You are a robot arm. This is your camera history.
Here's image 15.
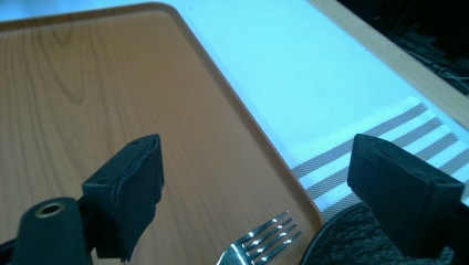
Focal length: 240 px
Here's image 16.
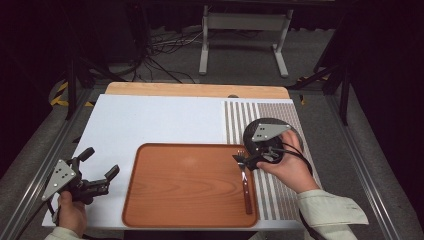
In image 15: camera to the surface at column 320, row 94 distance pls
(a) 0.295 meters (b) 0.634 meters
a
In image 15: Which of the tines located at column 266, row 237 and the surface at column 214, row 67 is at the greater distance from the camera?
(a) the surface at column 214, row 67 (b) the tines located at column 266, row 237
a
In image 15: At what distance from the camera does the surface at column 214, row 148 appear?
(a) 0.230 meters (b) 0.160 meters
a
